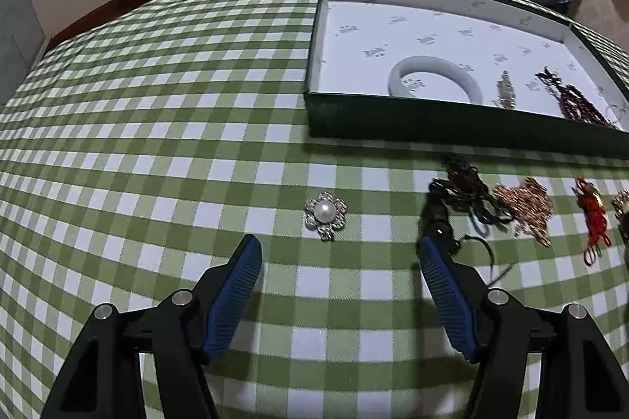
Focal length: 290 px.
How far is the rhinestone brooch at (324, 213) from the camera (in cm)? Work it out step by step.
True size ~ 2.1 cm
Edge pixels: (308, 200), (342, 229)
Size in the image = sqrt((342 - 308)**2 + (229 - 200)**2) = 45 px
Depth = focal length * true size / size in the image = 290 * 2.1 / 45 = 13.5 cm
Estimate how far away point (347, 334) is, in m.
0.110
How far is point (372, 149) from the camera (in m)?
0.168
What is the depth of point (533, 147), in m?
0.172
